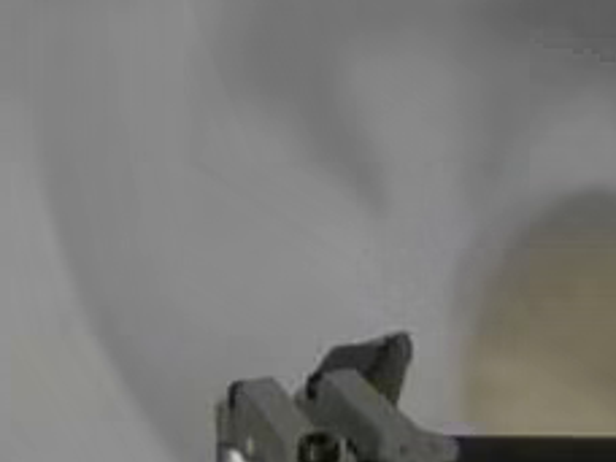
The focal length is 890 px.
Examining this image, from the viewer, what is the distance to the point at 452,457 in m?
0.151

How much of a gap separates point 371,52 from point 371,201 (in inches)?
1.83

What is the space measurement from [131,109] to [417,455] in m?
0.164

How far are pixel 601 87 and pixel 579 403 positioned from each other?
10.2 cm

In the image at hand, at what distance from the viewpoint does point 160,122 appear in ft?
0.925

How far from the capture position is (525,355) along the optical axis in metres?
0.281

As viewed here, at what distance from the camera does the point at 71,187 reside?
11.19 inches

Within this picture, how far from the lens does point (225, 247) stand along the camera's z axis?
11.33 inches

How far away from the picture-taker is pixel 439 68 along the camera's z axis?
274 mm

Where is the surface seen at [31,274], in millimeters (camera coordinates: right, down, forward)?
(-82, 12, 306)

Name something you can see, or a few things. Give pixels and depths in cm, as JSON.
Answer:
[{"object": "baozi", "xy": [593, 312], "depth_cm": 27.5}]

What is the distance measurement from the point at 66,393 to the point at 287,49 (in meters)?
0.128

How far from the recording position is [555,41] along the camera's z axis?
267 millimetres

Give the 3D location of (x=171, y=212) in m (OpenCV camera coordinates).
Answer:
(-0.039, -0.006, 0.286)

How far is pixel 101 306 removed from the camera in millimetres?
291
